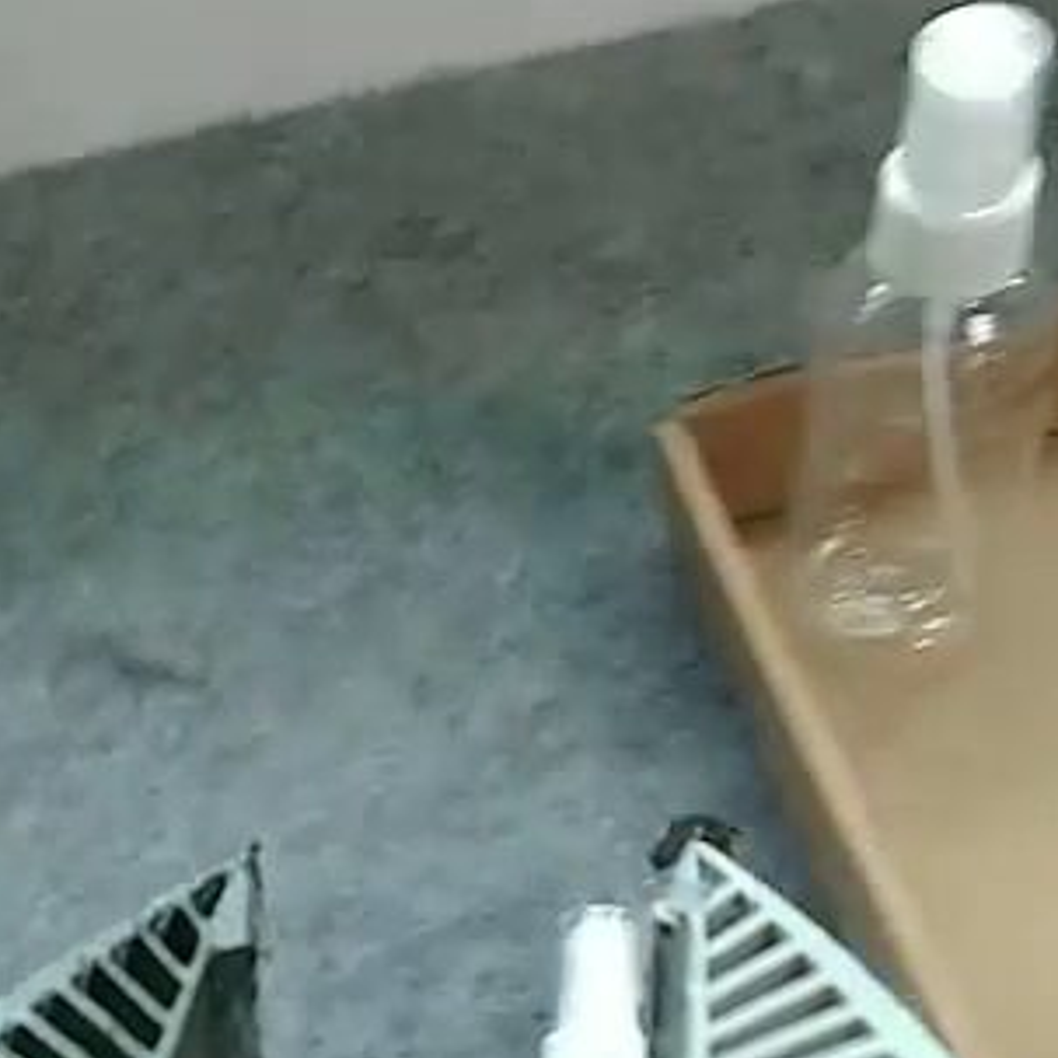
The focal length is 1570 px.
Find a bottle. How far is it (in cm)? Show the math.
Location: (930, 326)
Edges: (811, 311), (1053, 339)
Size in pixels = sqrt((1053 - 811)**2 + (339 - 311)**2) = 244 px
Real size ~ 3.9 cm
Depth = focal length * real size / size in pixels = 1570 * 3.9 / 244 = 25.1 cm
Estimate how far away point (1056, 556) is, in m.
0.331
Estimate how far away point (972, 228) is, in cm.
23.4
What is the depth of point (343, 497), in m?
0.378
